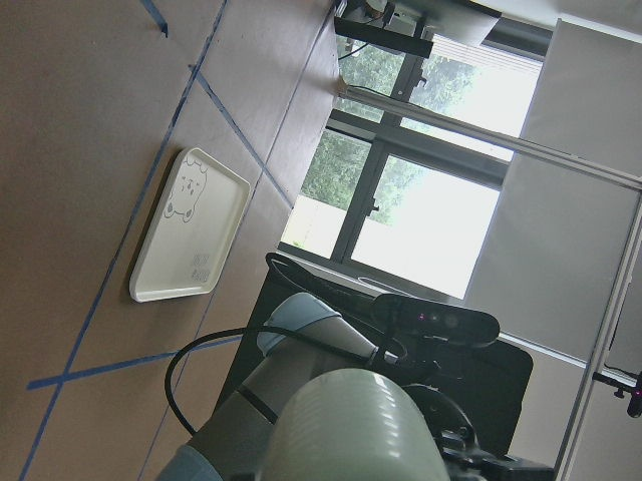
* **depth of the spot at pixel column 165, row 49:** 50.2 cm
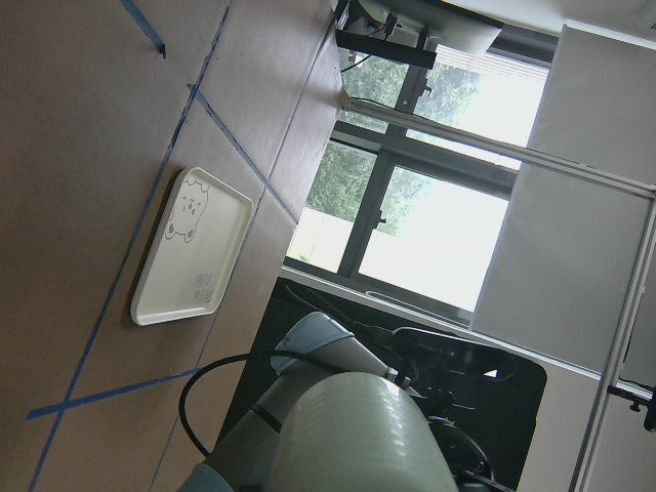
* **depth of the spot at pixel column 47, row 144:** 38.7 cm
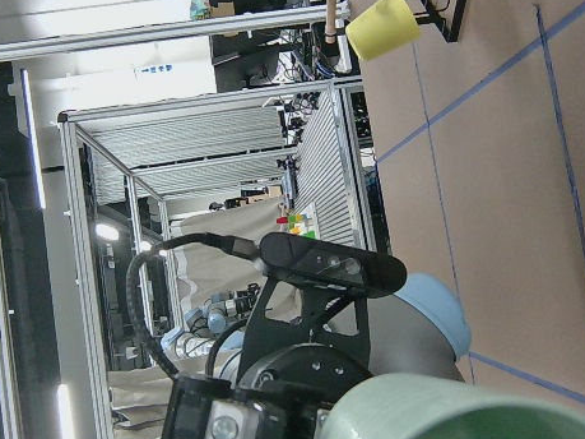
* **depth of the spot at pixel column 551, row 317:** 72.5 cm
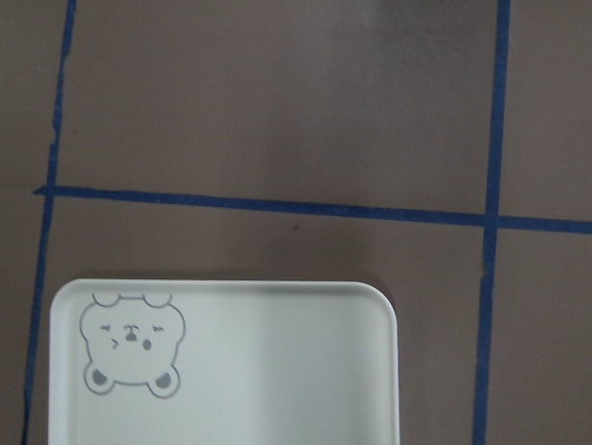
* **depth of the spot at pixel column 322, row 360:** 37.3 cm
